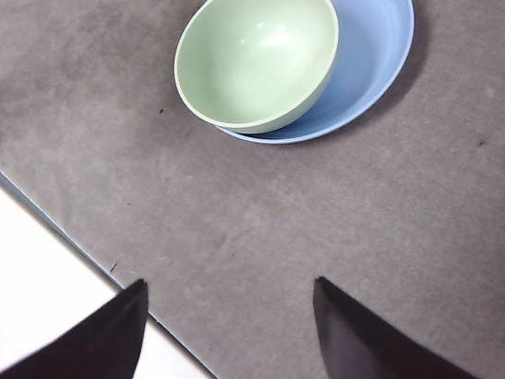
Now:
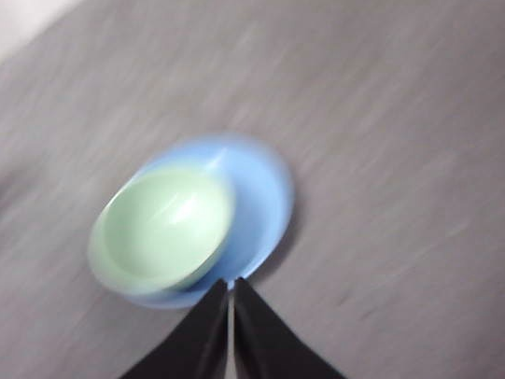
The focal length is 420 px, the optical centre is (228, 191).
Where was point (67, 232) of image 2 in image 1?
[146, 61]
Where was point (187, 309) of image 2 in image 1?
[288, 145]
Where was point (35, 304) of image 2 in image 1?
[122, 140]
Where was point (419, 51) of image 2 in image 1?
out of view
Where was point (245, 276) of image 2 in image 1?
[358, 108]
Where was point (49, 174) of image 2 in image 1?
out of view
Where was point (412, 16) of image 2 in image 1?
out of view
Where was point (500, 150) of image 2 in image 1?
out of view
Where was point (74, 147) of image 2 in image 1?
out of view
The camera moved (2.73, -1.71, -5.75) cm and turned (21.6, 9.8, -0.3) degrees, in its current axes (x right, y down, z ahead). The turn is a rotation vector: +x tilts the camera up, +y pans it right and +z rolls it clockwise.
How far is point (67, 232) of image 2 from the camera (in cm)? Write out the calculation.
Match in image 1: (146, 61)
Lens distortion: small
With the camera's turn undone = (146, 61) rotated by (-21.6, -9.8, 0.3) degrees = (73, 221)
Shift in y = 221 - 232 = -11 px
Pixels from centre = 221 - 191 = 30 px
Depth = (focal length × move down - pixels from centre × move ahead) / shift = (420 × (-1.71) - 30 × (-5.75)) / (-11) = (-718.2 - (-172.5)) / (-11) = -545.7 / (-11) = 49.6 cm
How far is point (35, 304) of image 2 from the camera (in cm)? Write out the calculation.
Match in image 1: (122, 140)
Lens distortion: small
With the camera's turn undone = (122, 140) rotated by (-21.6, -9.8, 0.3) degrees = (36, 302)
Shift in y = 302 - 304 = -2 px, too small to triangulate
Depth ≈ 43.9 cm
